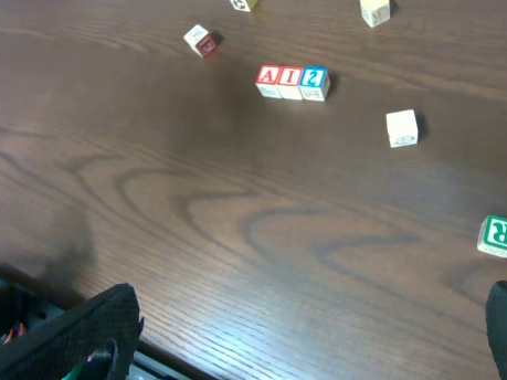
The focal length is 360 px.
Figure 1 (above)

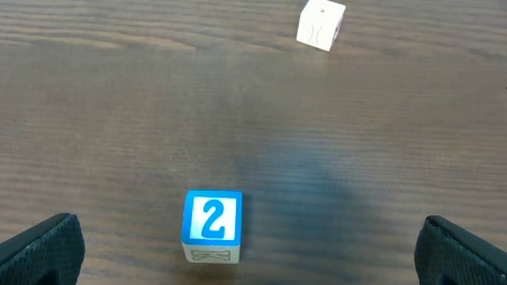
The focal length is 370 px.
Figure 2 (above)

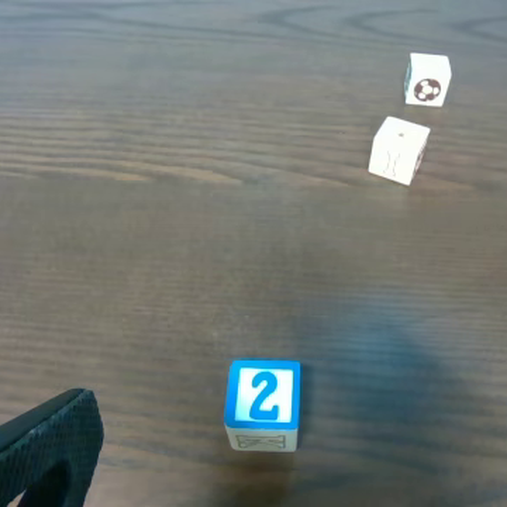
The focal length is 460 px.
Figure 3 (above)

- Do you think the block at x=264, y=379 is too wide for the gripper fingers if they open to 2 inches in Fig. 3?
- No.
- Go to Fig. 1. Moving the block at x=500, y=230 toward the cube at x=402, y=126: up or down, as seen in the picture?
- Up.
